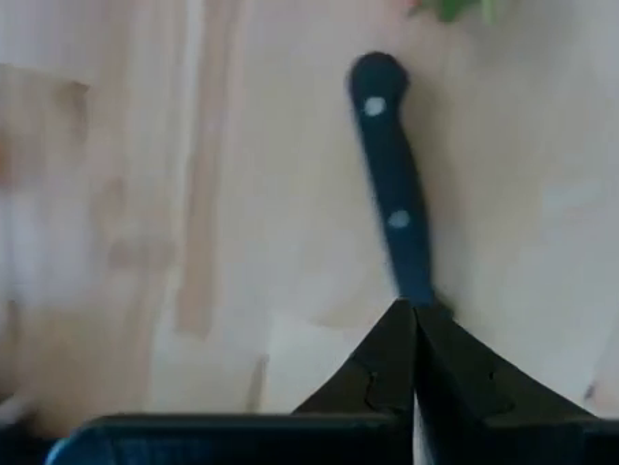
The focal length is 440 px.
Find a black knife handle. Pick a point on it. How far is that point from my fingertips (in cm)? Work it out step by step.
Where the fingertips would meet: pixel (408, 327), depth ≈ 11.0 cm
Black knife handle: pixel (379, 75), depth ≈ 14.9 cm
Ahead = object depth − fingertip depth = 14.9 − 11.0 = 3.9 cm
Right of the fingertips ≈ -0.6 cm
Down from the fingertips ≈ -7.8 cm
Straight-line distance = √(ahead² + right² + down²) = √(3.9² + (-0.6)² + (-7.8)²) = 8.7 cm
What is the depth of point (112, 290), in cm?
19.6
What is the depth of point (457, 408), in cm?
6.6
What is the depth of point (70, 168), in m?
0.182
